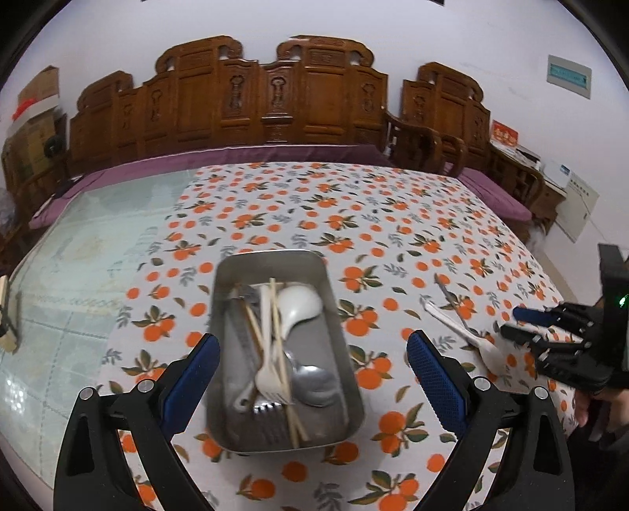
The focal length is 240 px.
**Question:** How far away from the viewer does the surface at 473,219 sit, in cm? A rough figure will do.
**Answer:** 51 cm

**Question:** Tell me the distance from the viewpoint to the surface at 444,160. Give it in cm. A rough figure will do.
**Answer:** 88 cm

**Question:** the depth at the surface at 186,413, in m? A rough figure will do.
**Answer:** 0.07 m

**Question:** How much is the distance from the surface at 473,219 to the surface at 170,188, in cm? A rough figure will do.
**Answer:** 77 cm

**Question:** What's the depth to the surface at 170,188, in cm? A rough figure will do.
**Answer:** 51 cm

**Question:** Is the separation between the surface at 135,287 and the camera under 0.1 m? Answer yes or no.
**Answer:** No

